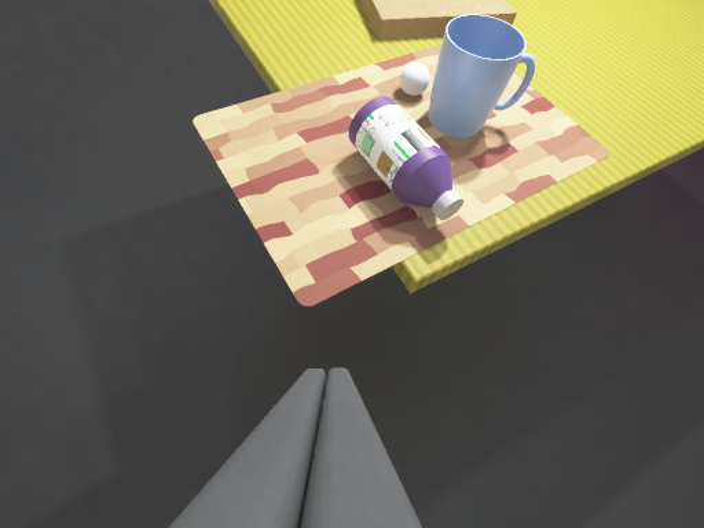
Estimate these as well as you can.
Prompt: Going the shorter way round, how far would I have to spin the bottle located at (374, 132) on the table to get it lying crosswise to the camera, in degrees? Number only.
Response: 58

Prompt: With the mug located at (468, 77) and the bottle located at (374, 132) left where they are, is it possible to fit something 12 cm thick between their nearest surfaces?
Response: Nope.

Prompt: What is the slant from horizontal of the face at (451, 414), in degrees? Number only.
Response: 0

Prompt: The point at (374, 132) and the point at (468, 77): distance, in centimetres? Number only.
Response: 12

